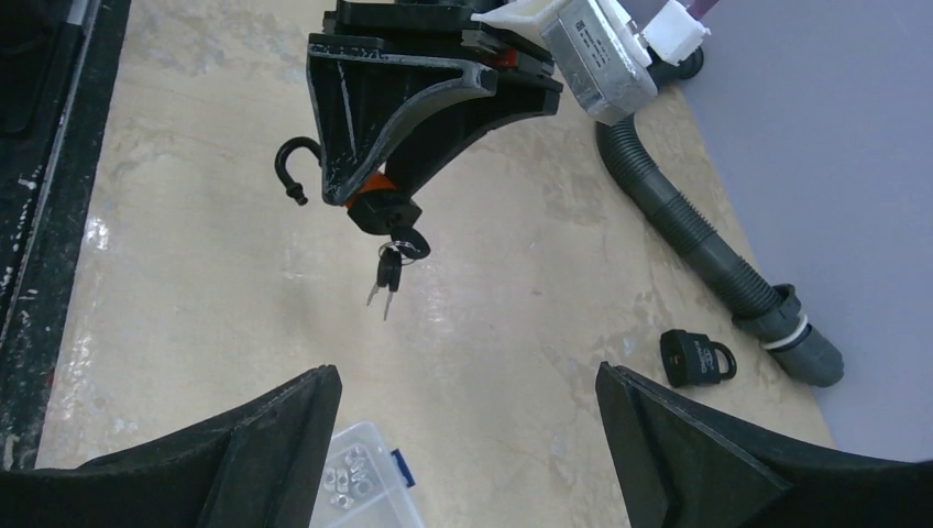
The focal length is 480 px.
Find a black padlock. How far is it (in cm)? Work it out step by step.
Pixel: (688, 349)
Edges: (697, 333), (700, 385)
Size in pixels = √((700 − 697)² + (385 − 333)²) = 52 px
True size ≈ 5.2 cm
Depth = focal length × true size / size in pixels = 480 × 5.2 / 52 = 48.0 cm
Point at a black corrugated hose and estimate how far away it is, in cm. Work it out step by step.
Pixel: (766, 308)
Edges: (596, 126), (836, 382)
Size in pixels = √((836 − 596)² + (382 − 126)²) = 351 px
True size ≈ 39.0 cm
Depth = focal length × true size / size in pixels = 480 × 39.0 / 351 = 53.3 cm
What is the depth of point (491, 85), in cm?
20.3
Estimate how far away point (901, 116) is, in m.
0.48
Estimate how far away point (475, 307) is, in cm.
43.9
